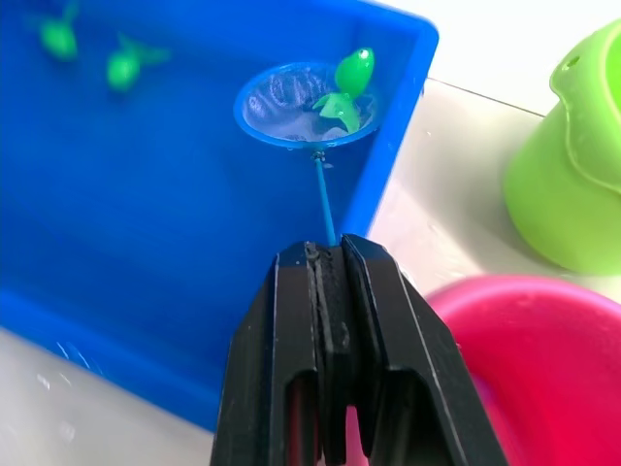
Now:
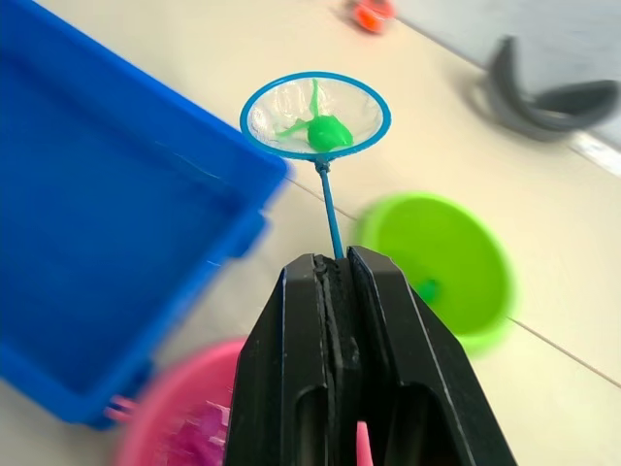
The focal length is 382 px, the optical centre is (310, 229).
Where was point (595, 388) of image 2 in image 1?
out of view
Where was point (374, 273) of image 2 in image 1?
on the gripper
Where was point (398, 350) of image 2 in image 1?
on the gripper
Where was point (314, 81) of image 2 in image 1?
out of view
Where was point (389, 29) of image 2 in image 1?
out of view
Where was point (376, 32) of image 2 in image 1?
out of view
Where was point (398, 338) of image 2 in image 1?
on the gripper
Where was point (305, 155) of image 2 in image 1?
moved
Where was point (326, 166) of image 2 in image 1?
moved
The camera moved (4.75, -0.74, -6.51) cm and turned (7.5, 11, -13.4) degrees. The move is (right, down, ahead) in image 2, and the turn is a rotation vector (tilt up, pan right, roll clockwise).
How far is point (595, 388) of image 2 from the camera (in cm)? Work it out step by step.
In image 1: out of view, so can't triangulate
Depth ≈ 34.9 cm
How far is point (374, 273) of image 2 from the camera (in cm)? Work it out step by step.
In image 1: it moves with the camera, so can't triangulate
Depth ≈ 7.2 cm
